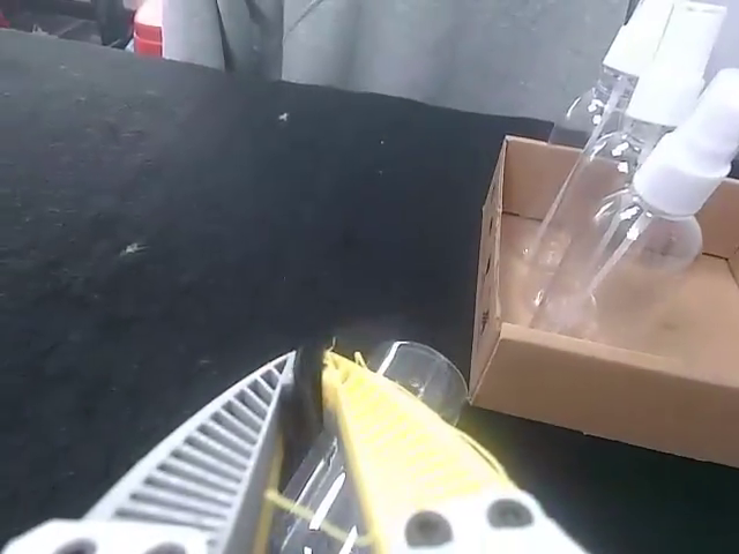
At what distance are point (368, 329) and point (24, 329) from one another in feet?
0.529

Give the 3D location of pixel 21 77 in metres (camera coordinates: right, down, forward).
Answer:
(-0.264, -0.152, 0.413)

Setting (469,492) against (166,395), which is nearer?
(469,492)

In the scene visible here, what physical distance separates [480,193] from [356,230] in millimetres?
100

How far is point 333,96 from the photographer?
445 millimetres

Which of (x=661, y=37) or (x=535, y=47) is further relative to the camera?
(x=535, y=47)

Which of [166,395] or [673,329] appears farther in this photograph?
[673,329]

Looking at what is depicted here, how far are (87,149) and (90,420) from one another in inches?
8.24

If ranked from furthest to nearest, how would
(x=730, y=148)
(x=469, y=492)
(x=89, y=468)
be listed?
(x=89, y=468)
(x=730, y=148)
(x=469, y=492)

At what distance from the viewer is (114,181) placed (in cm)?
33.0

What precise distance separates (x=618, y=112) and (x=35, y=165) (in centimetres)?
33.6

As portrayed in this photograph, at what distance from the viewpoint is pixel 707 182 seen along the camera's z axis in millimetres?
169

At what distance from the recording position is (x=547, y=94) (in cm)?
62.3

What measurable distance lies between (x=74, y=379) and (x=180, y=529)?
182 mm

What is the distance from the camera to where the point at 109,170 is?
1.107ft

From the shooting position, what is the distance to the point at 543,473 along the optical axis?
216 mm

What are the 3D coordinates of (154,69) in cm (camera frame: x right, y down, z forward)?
(-17.3, -17.1, 44.9)

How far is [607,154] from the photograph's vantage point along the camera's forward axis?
0.783 feet

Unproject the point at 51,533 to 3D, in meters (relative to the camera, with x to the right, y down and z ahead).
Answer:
(-0.041, 0.035, 0.070)

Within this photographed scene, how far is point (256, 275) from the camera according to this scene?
283mm

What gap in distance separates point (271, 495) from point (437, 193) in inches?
11.09

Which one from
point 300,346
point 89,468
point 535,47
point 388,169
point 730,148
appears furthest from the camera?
point 535,47

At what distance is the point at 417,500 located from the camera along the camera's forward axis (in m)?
0.084
